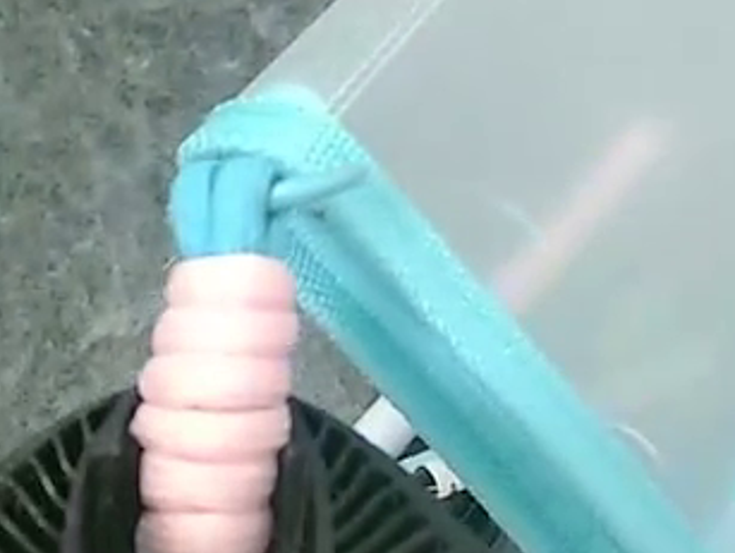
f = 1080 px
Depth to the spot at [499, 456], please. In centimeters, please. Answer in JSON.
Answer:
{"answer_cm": 16.5}
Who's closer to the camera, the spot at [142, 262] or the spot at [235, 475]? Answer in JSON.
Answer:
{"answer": "spot at [235, 475]"}
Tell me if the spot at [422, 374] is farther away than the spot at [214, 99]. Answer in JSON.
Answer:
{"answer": false}
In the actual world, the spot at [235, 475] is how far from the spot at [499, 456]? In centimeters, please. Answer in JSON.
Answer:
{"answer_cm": 5.8}
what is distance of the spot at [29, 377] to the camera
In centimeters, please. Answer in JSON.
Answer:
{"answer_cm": 23.9}
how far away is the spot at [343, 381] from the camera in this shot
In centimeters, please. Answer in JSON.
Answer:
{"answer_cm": 25.2}
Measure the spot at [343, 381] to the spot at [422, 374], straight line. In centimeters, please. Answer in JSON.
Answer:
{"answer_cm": 9.5}
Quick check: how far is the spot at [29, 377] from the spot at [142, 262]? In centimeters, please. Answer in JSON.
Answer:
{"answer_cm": 3.6}
